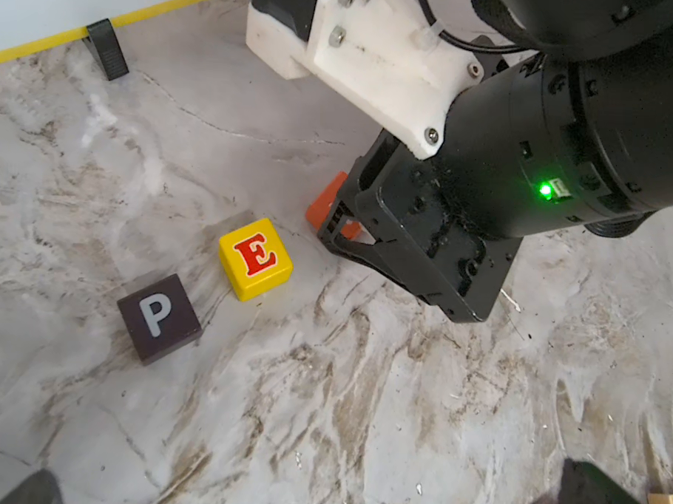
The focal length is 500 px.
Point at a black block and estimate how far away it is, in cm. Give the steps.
Location: (159, 314)
Edges: (145, 288), (173, 349)
Size in pixels = √((173 − 145)² + (349 − 288)²) = 67 px
Real size ≈ 3.0 cm
Distance from the camera = focal length × real size ÷ size in pixels = 500 × 3.0 ÷ 67 = 22.4 cm
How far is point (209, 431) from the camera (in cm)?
22.9
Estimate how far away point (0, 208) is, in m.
0.252
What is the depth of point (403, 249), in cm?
17.8
